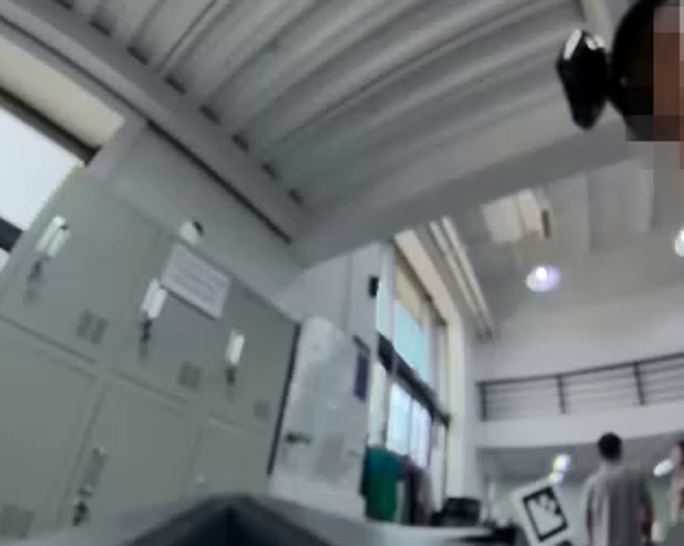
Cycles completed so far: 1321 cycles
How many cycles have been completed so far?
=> 1321 cycles have been completed so far.
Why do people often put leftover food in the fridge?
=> The cold slows down spoilage, so the food stays safe to eat for longer.
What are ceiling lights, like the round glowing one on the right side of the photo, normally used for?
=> They are normally used to light up a room from above.
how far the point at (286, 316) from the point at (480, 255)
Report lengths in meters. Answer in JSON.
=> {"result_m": 5.53}
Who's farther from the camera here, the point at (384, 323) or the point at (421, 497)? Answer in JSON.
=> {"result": "point at (384, 323)"}
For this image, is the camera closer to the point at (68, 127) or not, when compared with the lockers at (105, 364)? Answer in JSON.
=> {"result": false}
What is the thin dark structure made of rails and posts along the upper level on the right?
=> It is a railing along the edge of an upper level.
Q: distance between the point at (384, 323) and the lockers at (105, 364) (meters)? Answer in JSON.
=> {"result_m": 3.40}
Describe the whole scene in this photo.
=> This is a tilted, slightly blurry indoor view looking up toward a ridged white ceiling. Pale grey lockers with keys hanging from them fill the left side, with windows beyond them. On the right there is an upper level with a dark railing, a person standing in the background, and part of a pixelated head at the top corner.
